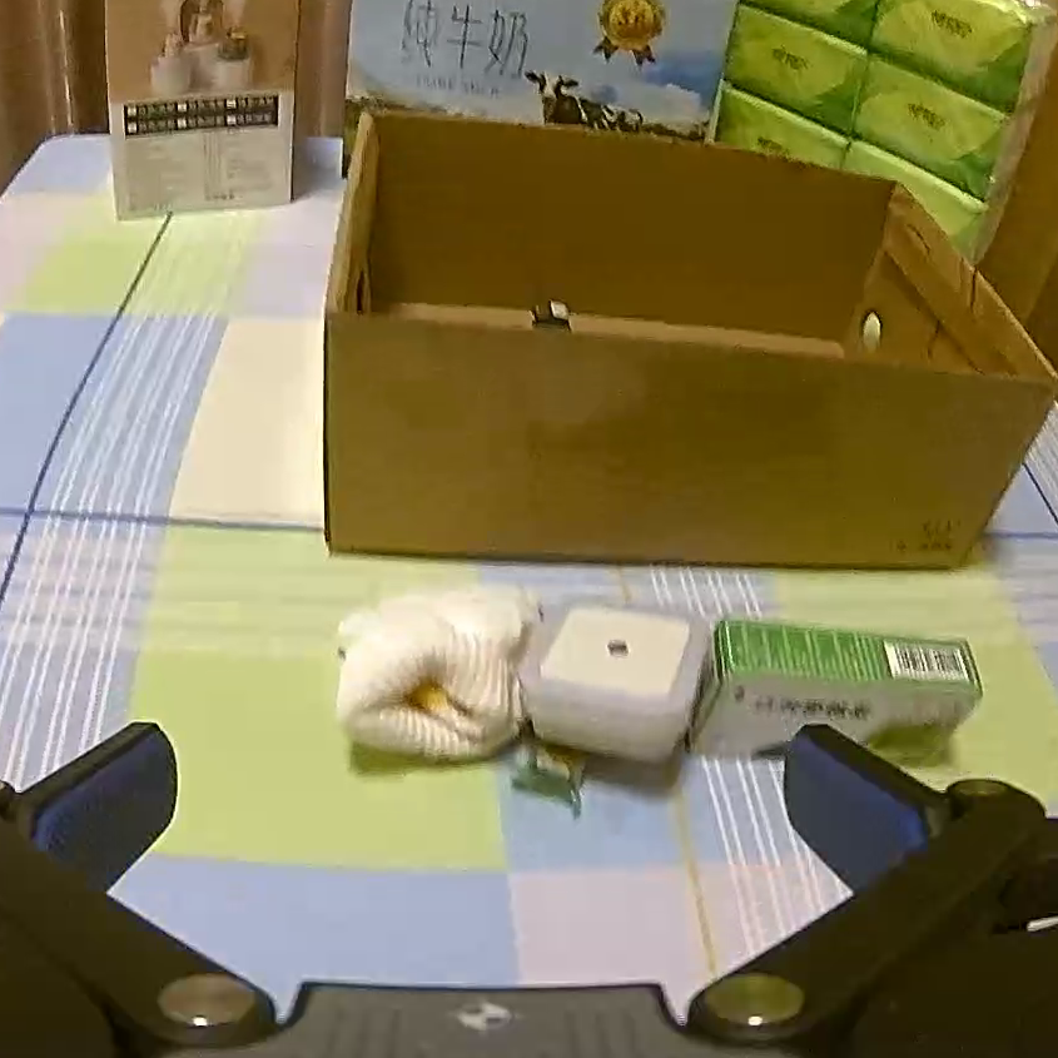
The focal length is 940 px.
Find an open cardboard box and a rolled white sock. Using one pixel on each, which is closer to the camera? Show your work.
Open cardboard box: pixel (667, 451), depth ≈ 39.0 cm
Rolled white sock: pixel (425, 680), depth ≈ 33.5 cm
Compare the depths: 33.5 < 39.0
Closer: rolled white sock
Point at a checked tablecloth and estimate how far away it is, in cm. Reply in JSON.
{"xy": [31, 487], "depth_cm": 43.0}
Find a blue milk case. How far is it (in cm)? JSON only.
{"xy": [537, 29], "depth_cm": 59.9}
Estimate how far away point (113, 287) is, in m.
0.56
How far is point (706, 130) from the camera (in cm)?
63.6
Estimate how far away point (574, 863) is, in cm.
32.8
